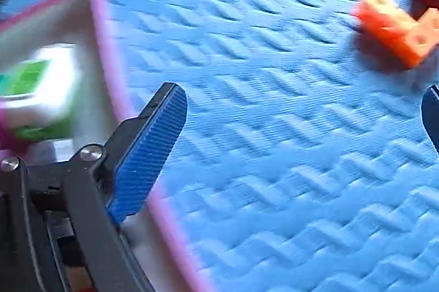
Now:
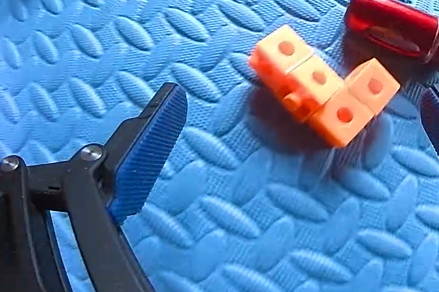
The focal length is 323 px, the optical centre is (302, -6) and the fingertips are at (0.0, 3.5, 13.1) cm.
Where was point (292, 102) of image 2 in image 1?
[386, 32]
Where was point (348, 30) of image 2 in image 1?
out of view
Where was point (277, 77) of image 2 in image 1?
[376, 17]
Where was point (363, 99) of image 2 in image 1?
[430, 30]
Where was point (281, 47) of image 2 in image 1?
[376, 0]
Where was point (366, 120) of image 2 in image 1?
[434, 43]
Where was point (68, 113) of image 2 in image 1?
[215, 58]
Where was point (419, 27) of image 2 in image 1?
out of view
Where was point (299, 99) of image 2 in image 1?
[390, 29]
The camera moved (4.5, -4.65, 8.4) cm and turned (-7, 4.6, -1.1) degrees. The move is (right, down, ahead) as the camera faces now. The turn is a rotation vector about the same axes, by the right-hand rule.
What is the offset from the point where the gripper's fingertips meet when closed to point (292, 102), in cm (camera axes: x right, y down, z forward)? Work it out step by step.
Same point in image 1: (386, 32)
Lens distortion: small
Corrected for the turn = (386, 32) rotated by (7, -4.6, 1.1) degrees = (358, -7)
Shift in y = -7 − 102 = -109 px
Pixels from centre = -7 − (-6) = -1 px
Depth = (focal length × move down − pixels from centre × move ahead) ÷ shift = (323 × (-4.65) − (-1) × 8.4) ÷ (-109) = (-1501.95 − (-8.4)) ÷ (-109) = -1493.55 ÷ (-109) = 13.7 cm
Right of the camera ≈ -0.4 cm
Down from the camera ≈ 4.8 cm
From the fingertips = (right, down, depth) − fingertips = (-0.4, 4.8, 13.7) − (0.0, 3.5, 13.1) = (-0.4, 1.3, 0.6) cm
If I closed now, would that point be between the fingertips? maybe
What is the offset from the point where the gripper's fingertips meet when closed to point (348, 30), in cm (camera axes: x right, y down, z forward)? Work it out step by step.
Same point in image 1: out of view, so can't triangulate
Estimated depth ≈ 18.3 cm
Right of the camera = (x − centre x) × depth ÷ focal length = (348 − 302) × 18.3 ÷ 323 = 2.6 cm
Down from the camera = (y − centre y) × depth ÷ focal length = (30 − (-6)) × 18.3 ÷ 323 = 2.0 cm
From the fingertips = (right, down, depth) − fingertips = (2.6, 2.0, 18.3) − (0.0, 3.5, 13.1) = (2.6, -1.5, 5.2) cm
If I closed now, would that point be between the fingertips? no
